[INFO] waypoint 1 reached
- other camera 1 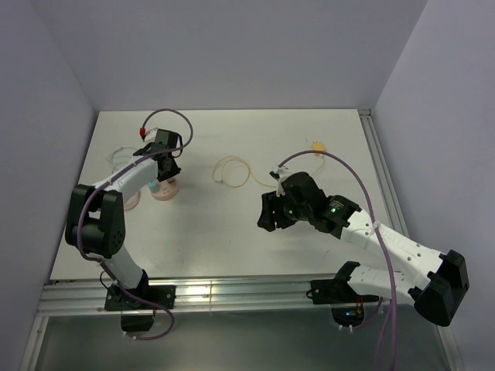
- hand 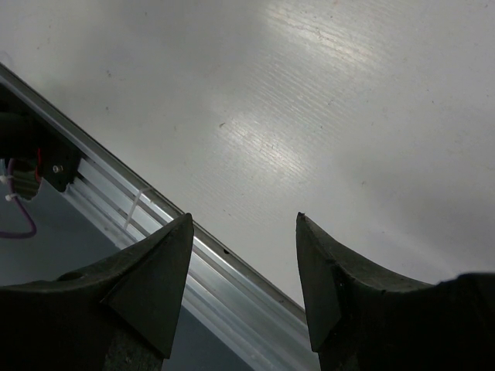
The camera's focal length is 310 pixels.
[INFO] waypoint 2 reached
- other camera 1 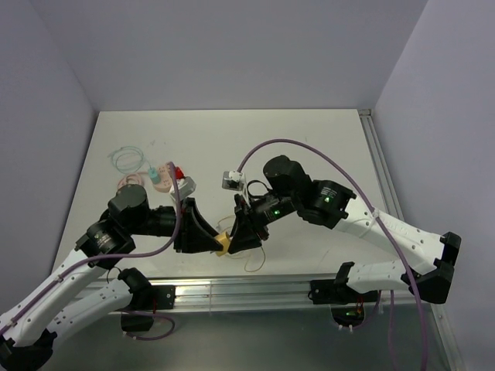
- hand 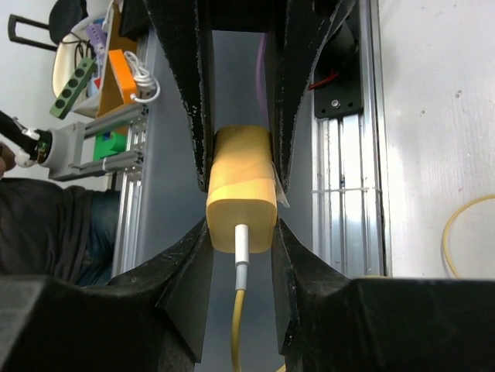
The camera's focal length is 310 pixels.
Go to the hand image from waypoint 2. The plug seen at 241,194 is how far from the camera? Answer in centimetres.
Approx. 11.1cm
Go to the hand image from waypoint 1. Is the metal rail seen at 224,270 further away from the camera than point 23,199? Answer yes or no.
No
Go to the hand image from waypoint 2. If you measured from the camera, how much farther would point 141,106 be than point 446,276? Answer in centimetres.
Approx. 37.0cm
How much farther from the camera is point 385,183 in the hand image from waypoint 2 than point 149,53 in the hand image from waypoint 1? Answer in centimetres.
5.6cm
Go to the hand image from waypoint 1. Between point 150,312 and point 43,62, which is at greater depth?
Point 43,62
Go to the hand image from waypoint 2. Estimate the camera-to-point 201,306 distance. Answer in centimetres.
Approx. 10.6cm
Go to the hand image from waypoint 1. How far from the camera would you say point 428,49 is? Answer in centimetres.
Approx. 22.4cm
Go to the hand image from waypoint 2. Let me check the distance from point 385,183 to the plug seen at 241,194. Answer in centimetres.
Approx. 32.3cm
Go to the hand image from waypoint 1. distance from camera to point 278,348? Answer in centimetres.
Approx. 32.0cm
